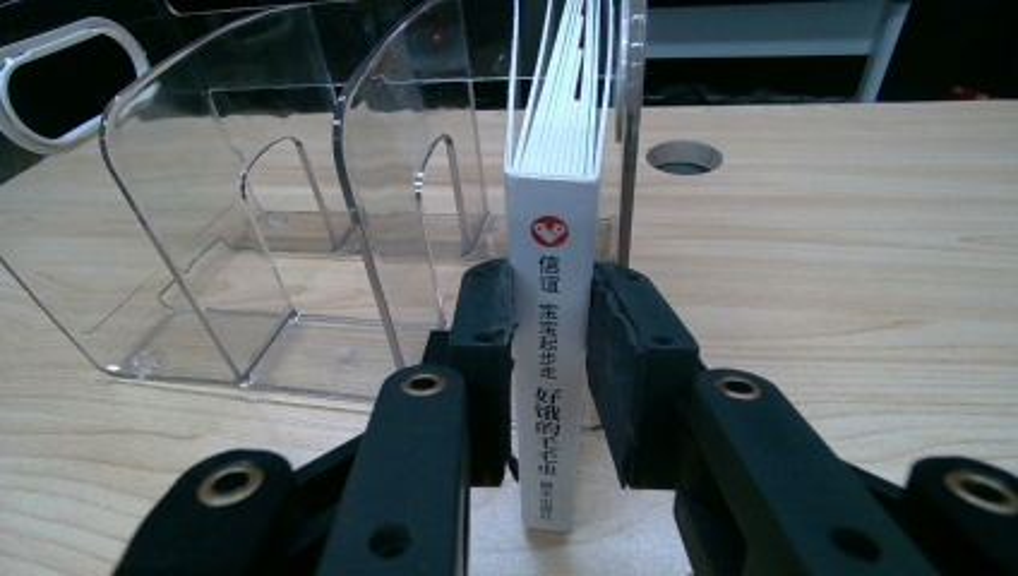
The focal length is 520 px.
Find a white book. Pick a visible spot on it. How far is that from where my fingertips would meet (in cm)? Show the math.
Where the fingertips would meet: pixel (549, 318), depth ≈ 11.2 cm
White book: pixel (555, 286), depth ≈ 9.4 cm
Ahead = object depth - fingertip depth = 9.4 - 11.2 = -1.8 cm
Right of the fingertips ≈ 0.0 cm
Down from the fingertips ≈ -0.7 cm
Straight-line distance = √(ahead² + right² + down²) = √((-1.8)² + 0.0² + (-0.7)²) = 1.9 cm
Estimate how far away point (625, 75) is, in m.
0.12
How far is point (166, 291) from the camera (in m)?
0.28
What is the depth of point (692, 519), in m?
0.07
